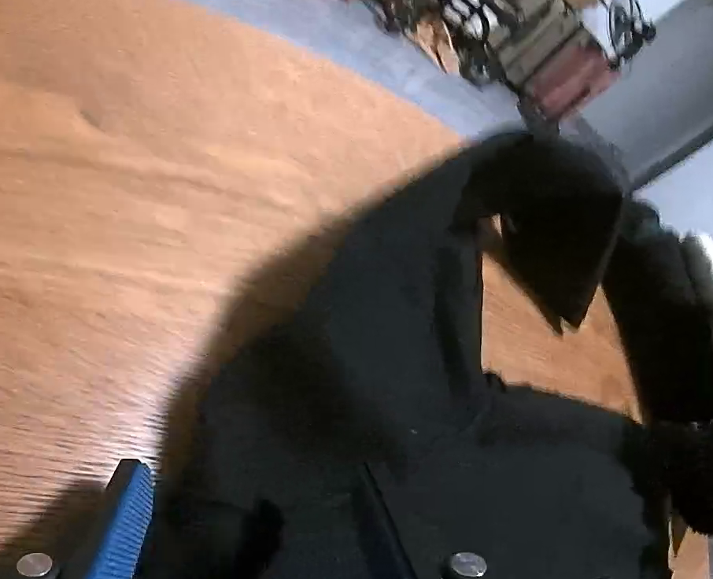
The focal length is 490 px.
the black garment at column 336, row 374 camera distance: 15.1 centimetres.
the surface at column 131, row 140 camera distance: 16.5 centimetres.
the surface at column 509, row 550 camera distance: 18.4 centimetres.
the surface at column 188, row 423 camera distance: 12.8 centimetres.
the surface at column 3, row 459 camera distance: 8.9 centimetres.
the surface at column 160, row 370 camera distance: 12.9 centimetres.
